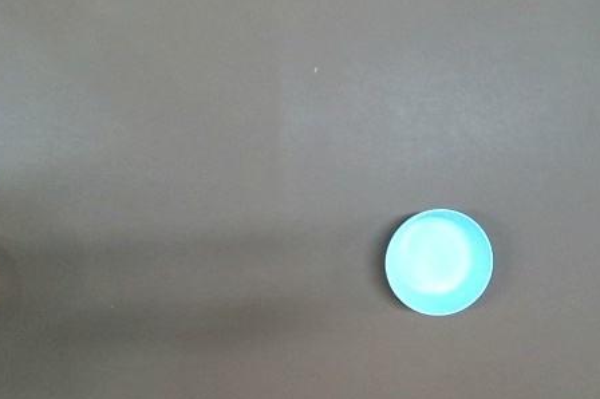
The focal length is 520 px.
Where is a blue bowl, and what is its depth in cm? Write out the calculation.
Pixel: (441, 252)
Opposite edges: (386, 262), (492, 262)
Apparent size = 492 - 386 = 106 px
Physical size ~ 12.0 cm
Distance from the camera = focal length * physical size / apparent size = 520 * 12.0 / 106 = 58.9 cm
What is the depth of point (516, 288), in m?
0.63
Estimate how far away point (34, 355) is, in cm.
63.5
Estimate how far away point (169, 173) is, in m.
0.60
